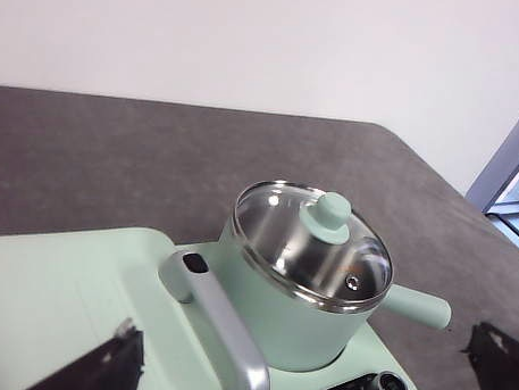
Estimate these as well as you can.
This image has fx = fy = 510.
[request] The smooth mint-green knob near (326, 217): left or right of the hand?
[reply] Right
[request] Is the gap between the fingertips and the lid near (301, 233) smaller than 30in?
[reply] Yes
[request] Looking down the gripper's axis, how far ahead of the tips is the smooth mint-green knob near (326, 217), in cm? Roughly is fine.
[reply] Approx. 31cm
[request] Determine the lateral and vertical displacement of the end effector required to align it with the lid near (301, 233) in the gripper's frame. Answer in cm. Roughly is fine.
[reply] 1cm left, then 9cm down
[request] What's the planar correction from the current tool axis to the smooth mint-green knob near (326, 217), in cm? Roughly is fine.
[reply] 1cm right, then 8cm down
